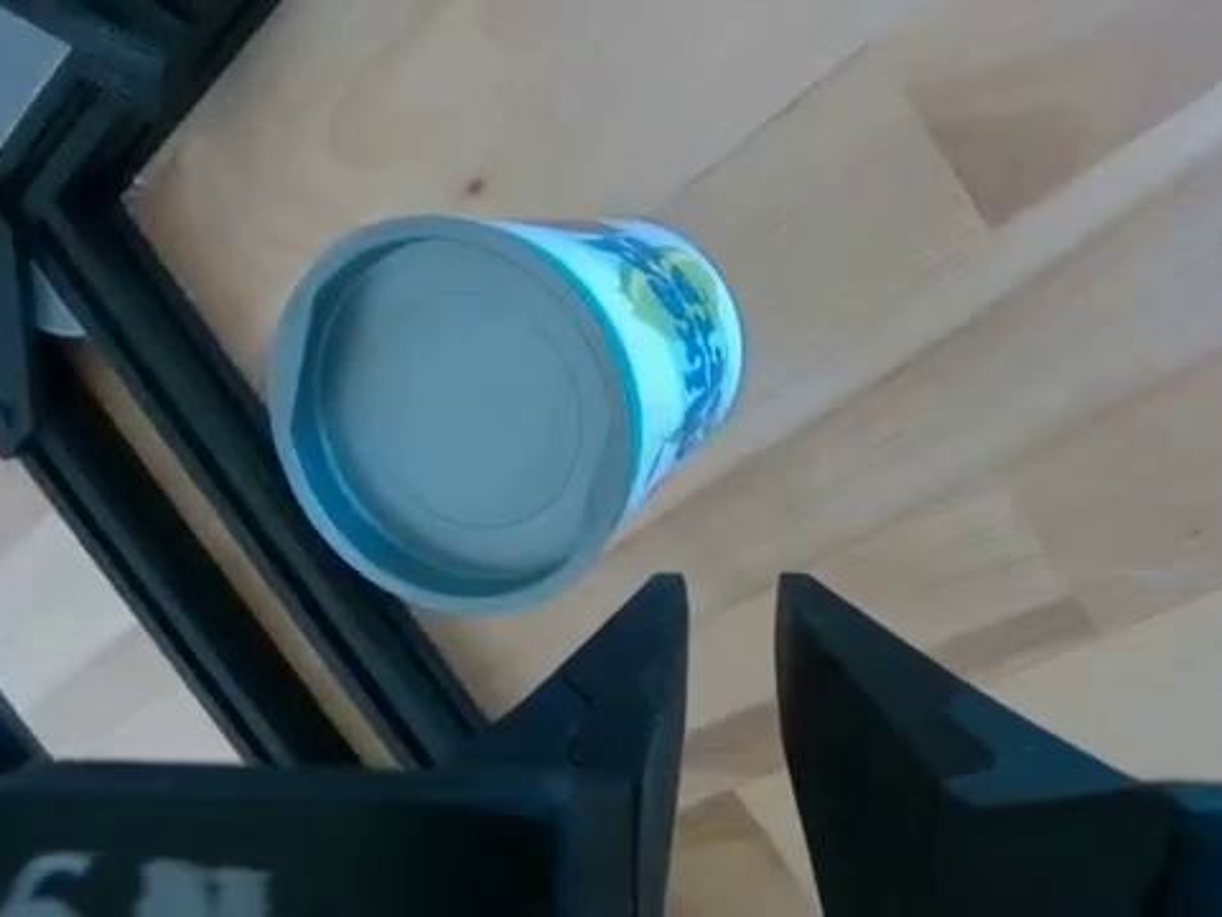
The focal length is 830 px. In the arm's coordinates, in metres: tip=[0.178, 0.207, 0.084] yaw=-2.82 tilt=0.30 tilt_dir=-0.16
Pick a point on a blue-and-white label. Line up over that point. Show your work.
Blue-and-white label: at (686, 337)
Going straight down, the gripper lands at: (800, 463)
Error right in the image ≈ -0.017 m
Error up in the image ≈ 0.033 m
Image right, in the arm's axes = (cos(yaw), sin(yaw)) = (cos(-2.82), sin(-2.82)) = (-0.949, -0.316)
Image up, in the arm's axes = (-sin(yaw), cos(yaw)) = (0.316, -0.949)
Move = error right × image right + error up × image up = -0.017 × (-0.949, -0.316) + 0.033 × (0.316, -0.949) = (0.027, -0.026) m
Target = tip + move = (0.178, 0.207) + (0.027, -0.026) = (0.205, 0.181) m
Length of the move = √(0.027² + (-0.026)²) = 0.037 m
Lined up to begin with (within 0.02 m)? 0.037 ≥ 0.02, so no
